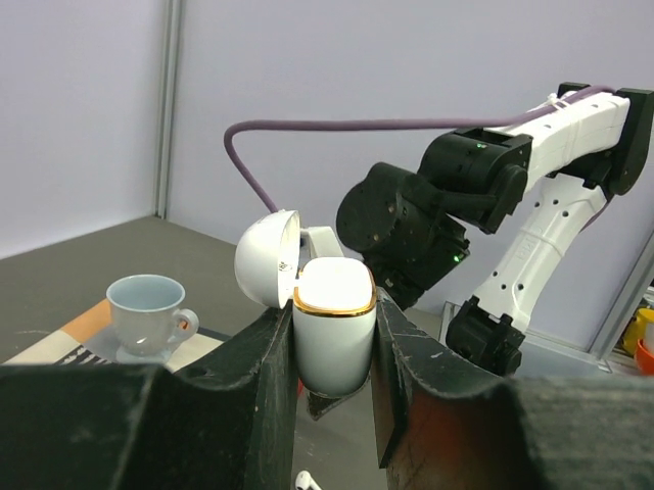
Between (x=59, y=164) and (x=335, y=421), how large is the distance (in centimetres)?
66.4

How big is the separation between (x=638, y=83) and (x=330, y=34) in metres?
0.54

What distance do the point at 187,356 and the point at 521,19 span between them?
0.75 meters

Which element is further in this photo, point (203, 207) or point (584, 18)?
point (203, 207)

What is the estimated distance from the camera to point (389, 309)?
11.8 centimetres

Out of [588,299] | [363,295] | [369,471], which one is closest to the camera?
[363,295]

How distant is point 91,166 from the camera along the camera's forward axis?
78.7 cm

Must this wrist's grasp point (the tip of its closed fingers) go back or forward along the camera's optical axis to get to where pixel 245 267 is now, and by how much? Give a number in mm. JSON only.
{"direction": "back", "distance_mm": 33}

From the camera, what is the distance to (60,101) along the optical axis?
0.69 metres

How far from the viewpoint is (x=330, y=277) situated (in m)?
0.12

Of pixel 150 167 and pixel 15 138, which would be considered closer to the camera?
pixel 15 138

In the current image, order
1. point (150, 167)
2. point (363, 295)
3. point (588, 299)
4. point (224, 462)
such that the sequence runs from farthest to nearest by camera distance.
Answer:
point (150, 167), point (588, 299), point (363, 295), point (224, 462)

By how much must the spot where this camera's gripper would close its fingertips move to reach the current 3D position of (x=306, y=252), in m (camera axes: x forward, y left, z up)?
(0.230, 0.026, 0.013)

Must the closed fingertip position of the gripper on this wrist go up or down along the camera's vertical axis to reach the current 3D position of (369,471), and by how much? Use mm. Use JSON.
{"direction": "down", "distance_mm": 225}

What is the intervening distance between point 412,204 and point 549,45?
569 mm

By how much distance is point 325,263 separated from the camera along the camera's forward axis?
0.13m

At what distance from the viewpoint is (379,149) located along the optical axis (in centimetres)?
79.7

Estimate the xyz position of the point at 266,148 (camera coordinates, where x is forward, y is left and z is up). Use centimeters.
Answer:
(87.6, 14.5, 21.4)

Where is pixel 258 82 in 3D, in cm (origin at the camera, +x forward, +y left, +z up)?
(84.2, 15.7, 34.7)

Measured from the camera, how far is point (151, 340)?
47.0 cm

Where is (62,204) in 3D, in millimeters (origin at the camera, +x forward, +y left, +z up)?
(751, 512, 78)

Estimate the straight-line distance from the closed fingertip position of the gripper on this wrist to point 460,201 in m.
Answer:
0.19

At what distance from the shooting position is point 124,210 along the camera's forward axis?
905mm

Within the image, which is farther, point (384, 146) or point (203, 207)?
point (203, 207)

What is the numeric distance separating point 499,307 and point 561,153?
7.59 inches

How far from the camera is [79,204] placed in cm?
78.5

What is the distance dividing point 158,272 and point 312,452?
44.0cm
